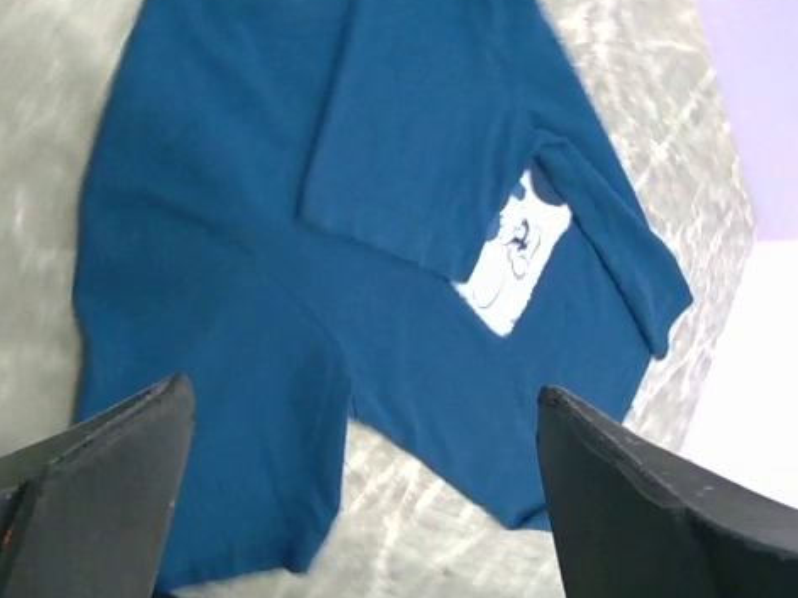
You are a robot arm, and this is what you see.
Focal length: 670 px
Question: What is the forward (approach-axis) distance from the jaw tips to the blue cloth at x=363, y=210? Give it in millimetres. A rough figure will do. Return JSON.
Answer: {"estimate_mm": 221}

